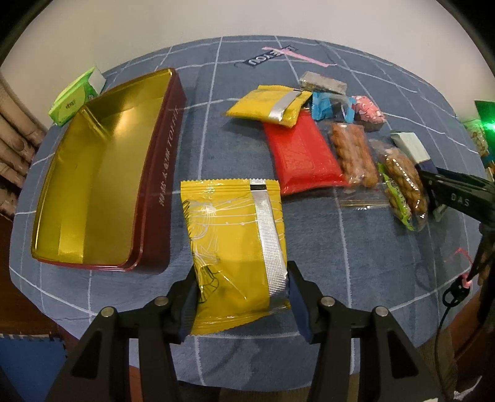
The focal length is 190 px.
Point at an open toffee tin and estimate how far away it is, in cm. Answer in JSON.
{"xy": [161, 185], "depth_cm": 14.4}
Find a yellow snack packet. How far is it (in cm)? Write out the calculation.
Pixel: (234, 235)
Opposite edges: (192, 258), (286, 252)
Size in pixels = √((286 − 192)² + (258 − 252)²) = 94 px
Real size ≈ 5.4 cm
Depth = focal length × real size / size in pixels = 190 × 5.4 / 94 = 10.9 cm
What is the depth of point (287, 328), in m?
0.122
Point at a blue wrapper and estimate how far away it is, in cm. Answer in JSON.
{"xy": [325, 104], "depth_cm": 17.5}
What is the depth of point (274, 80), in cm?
22.0
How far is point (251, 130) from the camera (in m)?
0.187
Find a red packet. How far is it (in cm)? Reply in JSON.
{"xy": [299, 157], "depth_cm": 15.7}
